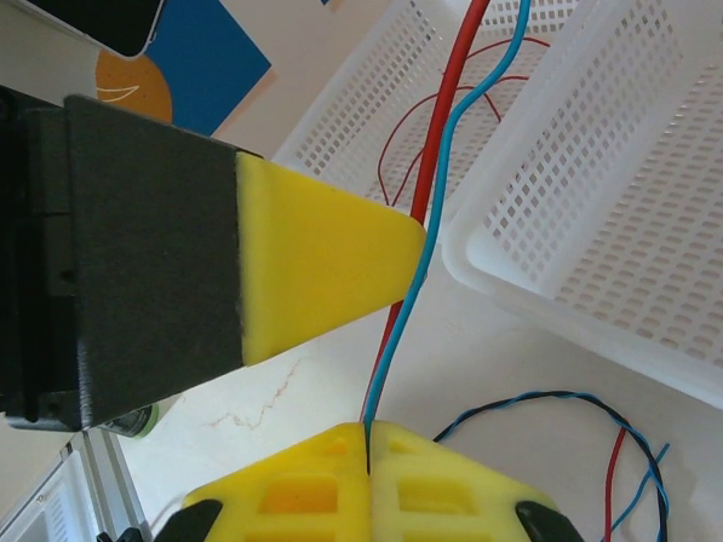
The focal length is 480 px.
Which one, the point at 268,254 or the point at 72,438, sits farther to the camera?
the point at 72,438

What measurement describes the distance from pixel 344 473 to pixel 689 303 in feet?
1.10

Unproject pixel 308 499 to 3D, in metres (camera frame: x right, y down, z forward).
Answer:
(-0.008, 0.035, 0.073)

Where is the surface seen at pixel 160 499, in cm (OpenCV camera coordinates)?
(-21.4, 24.3, 49.8)

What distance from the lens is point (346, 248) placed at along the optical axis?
3.37 inches

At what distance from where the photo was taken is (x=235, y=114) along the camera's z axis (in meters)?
0.61

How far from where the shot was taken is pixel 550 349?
0.36 m

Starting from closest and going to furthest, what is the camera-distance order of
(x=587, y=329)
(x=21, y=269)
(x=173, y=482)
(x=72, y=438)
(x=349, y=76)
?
(x=21, y=269) → (x=587, y=329) → (x=173, y=482) → (x=349, y=76) → (x=72, y=438)

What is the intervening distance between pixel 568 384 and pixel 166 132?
334mm

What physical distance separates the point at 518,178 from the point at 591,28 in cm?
13.1

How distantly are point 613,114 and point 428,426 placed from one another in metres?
0.30

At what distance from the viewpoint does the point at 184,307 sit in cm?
8.0

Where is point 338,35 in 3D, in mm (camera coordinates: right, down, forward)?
(-32, -325, 658)

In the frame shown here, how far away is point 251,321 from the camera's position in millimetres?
79

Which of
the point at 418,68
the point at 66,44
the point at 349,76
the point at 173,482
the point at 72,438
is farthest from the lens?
the point at 72,438

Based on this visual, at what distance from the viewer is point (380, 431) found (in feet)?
0.28

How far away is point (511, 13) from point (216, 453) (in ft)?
1.92

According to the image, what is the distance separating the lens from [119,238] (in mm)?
78

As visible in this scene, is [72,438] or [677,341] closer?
[677,341]

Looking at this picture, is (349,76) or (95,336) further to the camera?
(349,76)

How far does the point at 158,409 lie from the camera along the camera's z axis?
22.56 inches

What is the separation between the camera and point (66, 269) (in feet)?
0.28

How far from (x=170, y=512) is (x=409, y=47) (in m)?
0.59
